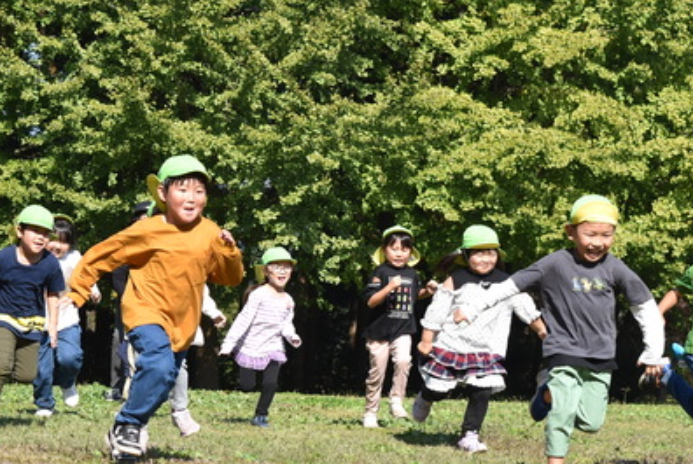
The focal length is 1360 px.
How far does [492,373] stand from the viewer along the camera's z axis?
13403 mm

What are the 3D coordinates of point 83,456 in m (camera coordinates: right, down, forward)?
(-2.08, 1.77, 10.69)

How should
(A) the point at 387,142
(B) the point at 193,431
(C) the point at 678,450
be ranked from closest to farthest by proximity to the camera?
(B) the point at 193,431, (C) the point at 678,450, (A) the point at 387,142

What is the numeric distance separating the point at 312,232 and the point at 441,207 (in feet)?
9.86

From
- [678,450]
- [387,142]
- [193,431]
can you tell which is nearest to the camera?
[193,431]

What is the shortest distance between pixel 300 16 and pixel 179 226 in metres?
18.9

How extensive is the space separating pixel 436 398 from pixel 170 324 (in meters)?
4.77

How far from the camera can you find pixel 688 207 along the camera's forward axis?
101ft

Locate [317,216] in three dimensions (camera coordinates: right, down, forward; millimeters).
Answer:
(-591, -322, 27760)

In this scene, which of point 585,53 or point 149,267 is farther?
point 585,53

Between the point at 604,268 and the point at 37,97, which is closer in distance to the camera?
the point at 604,268

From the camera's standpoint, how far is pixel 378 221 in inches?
1273

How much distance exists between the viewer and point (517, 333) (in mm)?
37105

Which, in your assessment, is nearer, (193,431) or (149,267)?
(149,267)

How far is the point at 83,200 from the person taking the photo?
89.7 ft

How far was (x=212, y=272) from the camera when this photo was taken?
10388 millimetres

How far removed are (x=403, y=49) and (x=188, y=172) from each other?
21.0m

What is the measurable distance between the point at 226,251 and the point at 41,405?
6.04m

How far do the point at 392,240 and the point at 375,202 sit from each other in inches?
510

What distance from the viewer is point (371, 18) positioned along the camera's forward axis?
2823 centimetres

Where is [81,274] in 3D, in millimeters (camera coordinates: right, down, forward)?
(-2001, 317, 10199)

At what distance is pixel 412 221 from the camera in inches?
1175

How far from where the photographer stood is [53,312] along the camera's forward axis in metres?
13.4
